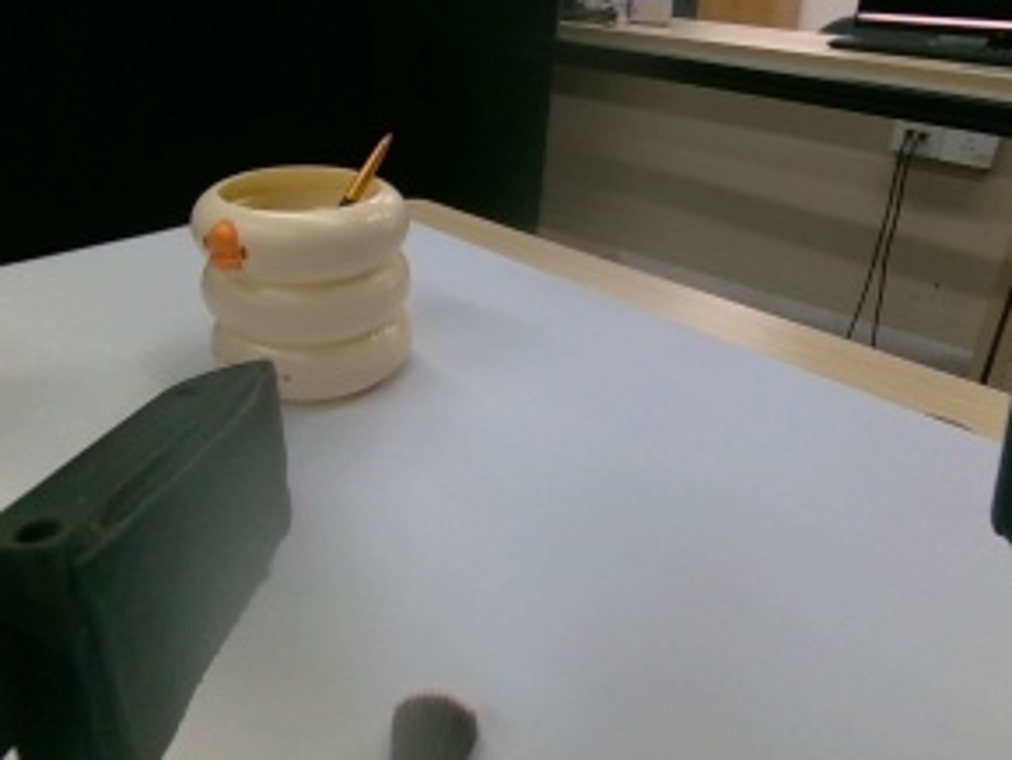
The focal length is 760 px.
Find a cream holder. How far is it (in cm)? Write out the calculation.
Position in the image: (309, 267)
Edges: (201, 283), (407, 283)
Span in pixels = 407 - 201 = 206 px
Real span: about 9.6 cm
Distance = focal length * real span / span in pixels = 760 * 9.6 / 206 = 35.4 cm
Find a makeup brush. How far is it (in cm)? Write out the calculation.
Position in the image: (421, 716)
Edges: (393, 726), (474, 726)
Span in pixels = 474 - 393 = 81 px
Real span: about 2.2 cm
Distance = focal length * real span / span in pixels = 760 * 2.2 / 81 = 20.6 cm
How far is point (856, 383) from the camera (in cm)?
47.1
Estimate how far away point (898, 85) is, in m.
1.04
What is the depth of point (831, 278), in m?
1.53
